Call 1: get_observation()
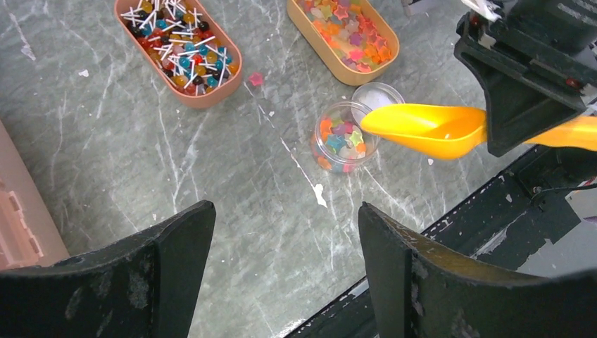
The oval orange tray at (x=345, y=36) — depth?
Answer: About 18.5 in.
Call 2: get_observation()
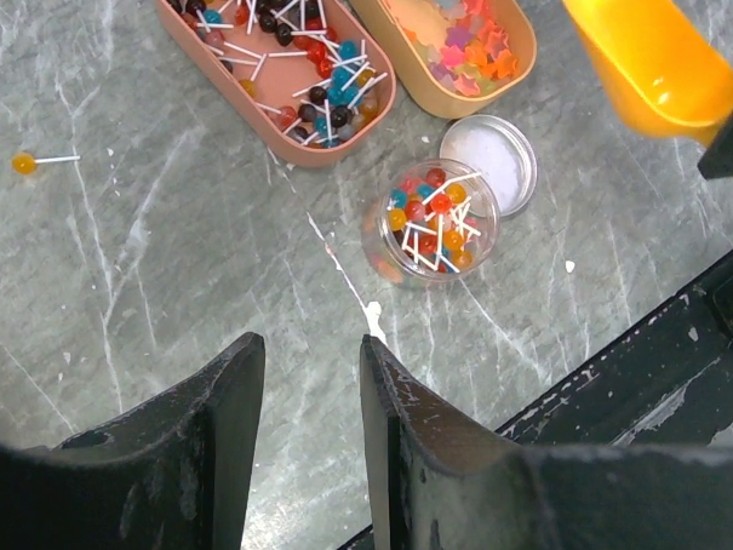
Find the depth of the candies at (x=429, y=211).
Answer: About 14.3 in.
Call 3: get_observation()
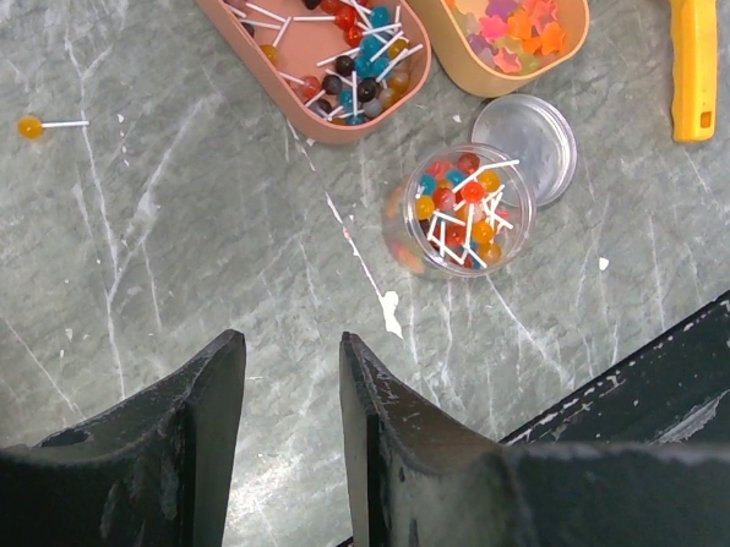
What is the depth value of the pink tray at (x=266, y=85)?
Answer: About 13.7 in.
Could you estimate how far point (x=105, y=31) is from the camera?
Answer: About 13.2 in.
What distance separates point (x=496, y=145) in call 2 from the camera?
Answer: About 17.4 in.
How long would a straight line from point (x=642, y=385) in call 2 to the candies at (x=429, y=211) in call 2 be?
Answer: About 9.7 in.
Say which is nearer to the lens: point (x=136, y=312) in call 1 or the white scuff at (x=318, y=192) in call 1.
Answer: Point (x=136, y=312) in call 1.
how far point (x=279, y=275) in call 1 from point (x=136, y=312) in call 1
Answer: About 12.6 in.
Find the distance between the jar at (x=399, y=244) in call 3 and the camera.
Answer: About 14.0 in.
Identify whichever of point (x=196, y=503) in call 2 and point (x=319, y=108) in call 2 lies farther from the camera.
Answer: Point (x=319, y=108) in call 2.
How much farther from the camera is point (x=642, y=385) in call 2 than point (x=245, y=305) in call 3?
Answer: 3.9 in.
